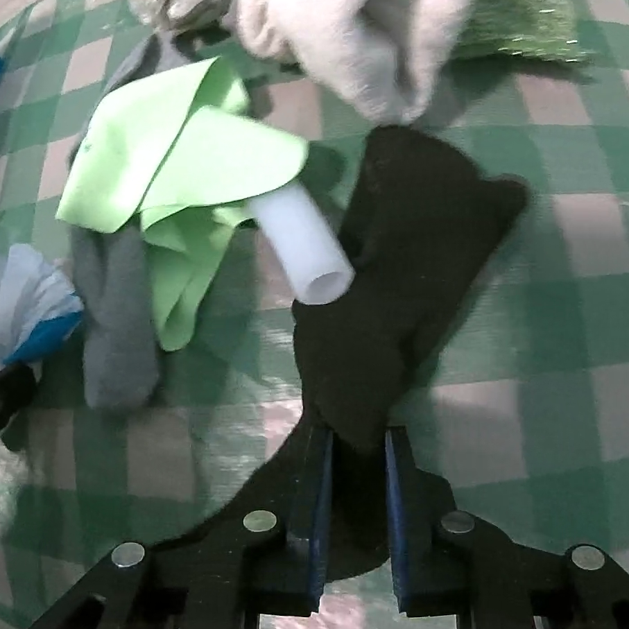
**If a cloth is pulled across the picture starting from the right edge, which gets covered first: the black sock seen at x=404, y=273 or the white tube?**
The black sock.

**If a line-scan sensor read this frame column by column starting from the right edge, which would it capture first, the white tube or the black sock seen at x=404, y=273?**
The black sock.

